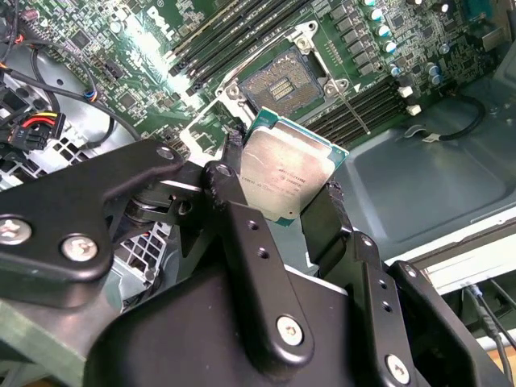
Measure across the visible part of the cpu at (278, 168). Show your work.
Physical size ≈ 4.2 cm
Edges: (242, 149), (319, 190)
Apparent size = √((319 - 242)² + (190 - 149)²) = 87 px
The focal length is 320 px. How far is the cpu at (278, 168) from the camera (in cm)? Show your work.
Depth = focal length · physical size / apparent size = 320 · 4.2 / 87 = 15.4 cm
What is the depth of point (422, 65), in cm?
27.0
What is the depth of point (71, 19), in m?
0.25
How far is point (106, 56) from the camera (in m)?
0.27
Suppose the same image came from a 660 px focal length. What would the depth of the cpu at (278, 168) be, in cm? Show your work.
Depth = focal length · physical size / apparent size = 660 · 4.2 / 87 = 31.9 cm
